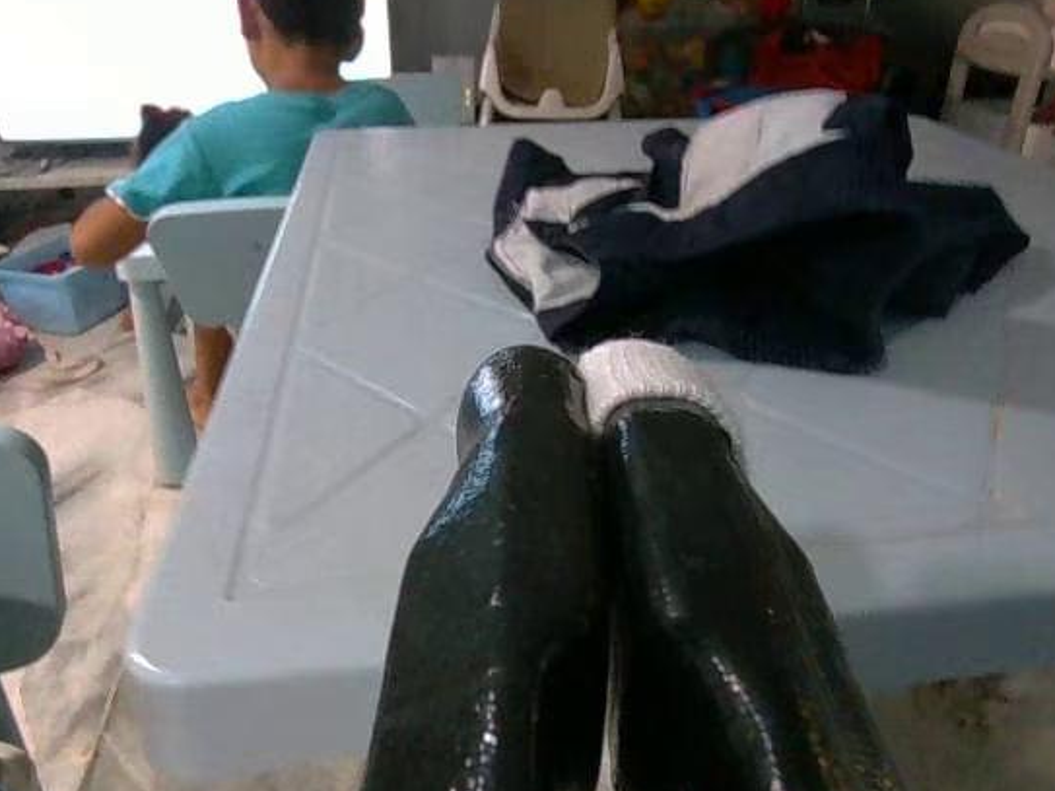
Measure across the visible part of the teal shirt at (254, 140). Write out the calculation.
Physical size ≈ 12.5 cm
Opposite edges: (244, 100), (269, 194)
Size in the image = sqrt((269 - 244)^2 + (194 - 100)^2) = 97 px
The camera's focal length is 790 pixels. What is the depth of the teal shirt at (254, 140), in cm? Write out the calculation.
Distance from the camera = focal length * physical size / size in the image = 790 * 12.5 / 97 = 101.8 cm
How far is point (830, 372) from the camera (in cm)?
40.3
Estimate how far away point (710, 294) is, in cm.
39.9
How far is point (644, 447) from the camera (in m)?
0.074
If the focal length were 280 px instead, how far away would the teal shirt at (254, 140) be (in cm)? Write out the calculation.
Distance from the camera = focal length * physical size / size in the image = 280 * 12.5 / 97 = 36.1 cm
